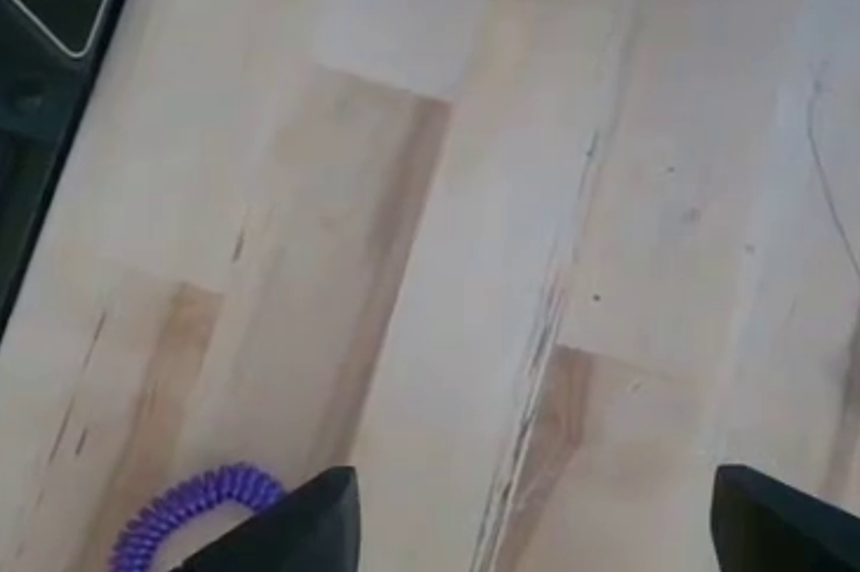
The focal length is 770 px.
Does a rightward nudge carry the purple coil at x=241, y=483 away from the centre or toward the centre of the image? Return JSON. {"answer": "toward the centre"}
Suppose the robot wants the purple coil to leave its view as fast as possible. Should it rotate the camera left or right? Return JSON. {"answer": "right"}
